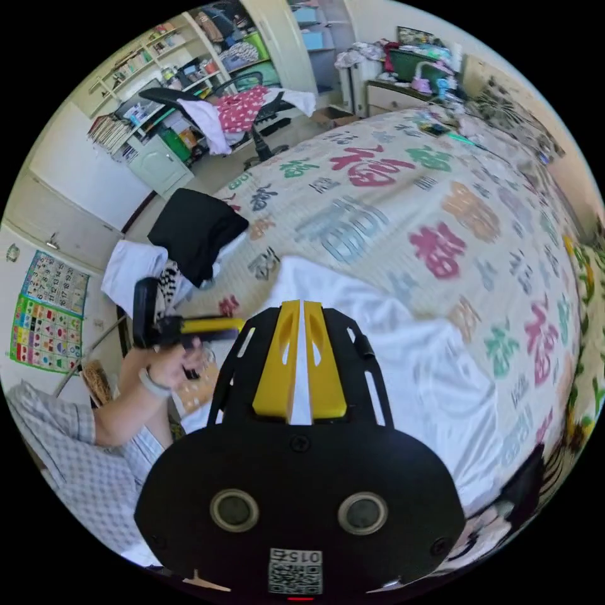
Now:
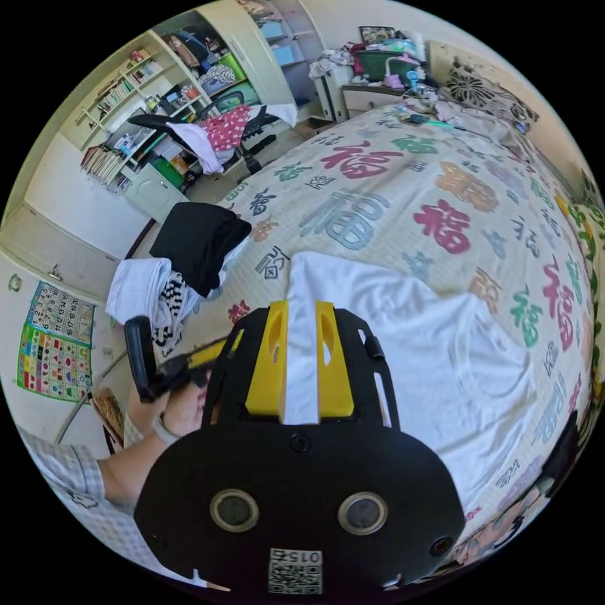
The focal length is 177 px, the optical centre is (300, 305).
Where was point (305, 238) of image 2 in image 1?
[299, 244]
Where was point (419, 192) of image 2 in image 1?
[421, 212]
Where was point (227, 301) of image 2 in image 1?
[218, 293]
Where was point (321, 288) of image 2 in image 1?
[306, 295]
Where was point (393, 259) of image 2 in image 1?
[379, 277]
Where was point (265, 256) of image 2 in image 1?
[258, 256]
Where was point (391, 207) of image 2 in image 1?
[388, 224]
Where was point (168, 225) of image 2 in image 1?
[168, 213]
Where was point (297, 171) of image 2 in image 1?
[304, 169]
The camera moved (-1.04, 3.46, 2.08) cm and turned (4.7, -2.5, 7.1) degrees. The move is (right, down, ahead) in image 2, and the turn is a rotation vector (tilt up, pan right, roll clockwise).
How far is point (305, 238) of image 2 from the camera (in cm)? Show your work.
Match in image 1: (299, 244)
Lens distortion: small
Without the rotation = (299, 244) rotated by (-4.7, 2.5, -7.1) degrees = (300, 260)
Shift in y = 260 - 238 = 22 px
Pixels from centre = 260 - 305 = -45 px
Depth = (focal length * move down - pixels from centre * move ahead) / shift = (177 * 3.46 - (-45) * 2.08) / 22 = (612.42 - (-93.6)) / 22 = 706.02 / 22 = 32.1 cm
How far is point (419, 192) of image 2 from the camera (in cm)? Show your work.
Match in image 1: (421, 212)
Lens distortion: too large to triangulate
Estimated depth ≈ 28.2 cm
